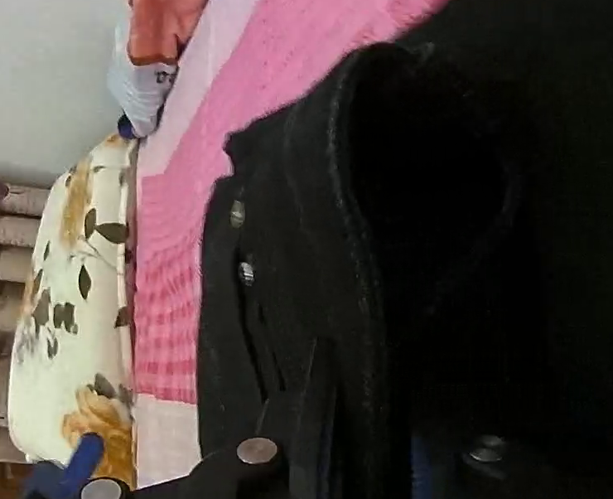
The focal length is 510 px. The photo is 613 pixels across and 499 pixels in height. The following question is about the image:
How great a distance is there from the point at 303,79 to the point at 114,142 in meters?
0.639

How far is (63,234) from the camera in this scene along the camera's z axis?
2.836ft

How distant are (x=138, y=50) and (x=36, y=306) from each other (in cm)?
54.5

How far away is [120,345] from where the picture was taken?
0.758 m

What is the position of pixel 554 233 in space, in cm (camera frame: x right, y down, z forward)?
(5.4, -0.3, 10.3)

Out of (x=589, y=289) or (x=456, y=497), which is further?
(x=589, y=289)

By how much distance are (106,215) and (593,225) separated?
31.04 inches

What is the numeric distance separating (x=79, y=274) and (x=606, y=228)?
2.702 ft

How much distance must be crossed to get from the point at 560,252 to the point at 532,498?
57mm

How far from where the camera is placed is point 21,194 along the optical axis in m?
1.125

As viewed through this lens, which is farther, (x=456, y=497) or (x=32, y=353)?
(x=32, y=353)

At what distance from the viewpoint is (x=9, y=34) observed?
711mm

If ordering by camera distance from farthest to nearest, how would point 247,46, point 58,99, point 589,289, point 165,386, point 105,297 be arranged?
1. point 58,99
2. point 105,297
3. point 165,386
4. point 247,46
5. point 589,289

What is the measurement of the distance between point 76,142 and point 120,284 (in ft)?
1.481

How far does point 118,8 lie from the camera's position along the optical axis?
0.706 meters

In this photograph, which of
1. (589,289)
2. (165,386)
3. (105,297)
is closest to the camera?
(589,289)

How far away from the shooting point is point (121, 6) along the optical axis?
2.297ft

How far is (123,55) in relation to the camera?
2.133ft

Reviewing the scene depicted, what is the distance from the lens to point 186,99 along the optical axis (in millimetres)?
561

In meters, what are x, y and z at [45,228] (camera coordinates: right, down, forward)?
(-0.542, -0.036, 0.965)

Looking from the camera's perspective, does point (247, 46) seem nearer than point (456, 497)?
No

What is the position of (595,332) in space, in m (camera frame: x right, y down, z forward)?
(0.058, 0.018, 0.092)

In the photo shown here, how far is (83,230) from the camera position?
2.621 ft
